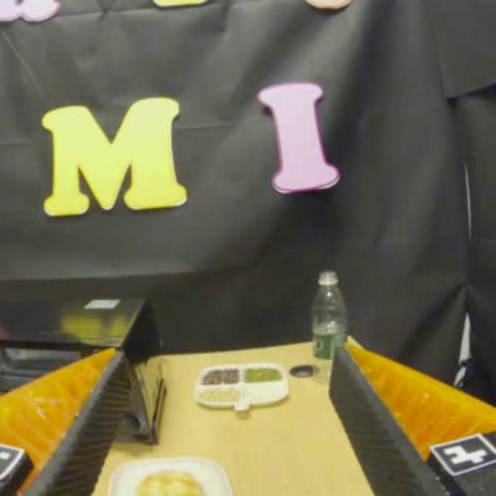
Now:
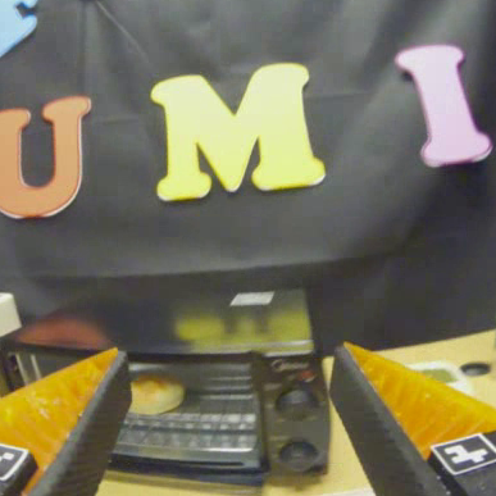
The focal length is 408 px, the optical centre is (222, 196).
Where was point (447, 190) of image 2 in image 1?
[298, 213]
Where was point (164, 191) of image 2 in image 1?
[50, 208]
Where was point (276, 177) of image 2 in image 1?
[144, 199]
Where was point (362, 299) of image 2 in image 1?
[217, 306]
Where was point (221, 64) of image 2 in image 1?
[103, 96]
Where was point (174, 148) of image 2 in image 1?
[59, 170]
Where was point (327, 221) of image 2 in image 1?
[187, 237]
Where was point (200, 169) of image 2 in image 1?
[80, 190]
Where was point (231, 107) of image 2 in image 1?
[109, 135]
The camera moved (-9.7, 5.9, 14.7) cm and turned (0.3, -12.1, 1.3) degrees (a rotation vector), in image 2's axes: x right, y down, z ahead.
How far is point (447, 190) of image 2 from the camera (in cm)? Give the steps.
Match in image 1: (298, 213)
Lens distortion: too large to triangulate
Estimated depth: about 76.9 cm
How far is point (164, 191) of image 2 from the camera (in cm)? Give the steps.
Match in image 1: (50, 208)
Lens distortion: too large to triangulate
Estimated depth: about 88.1 cm
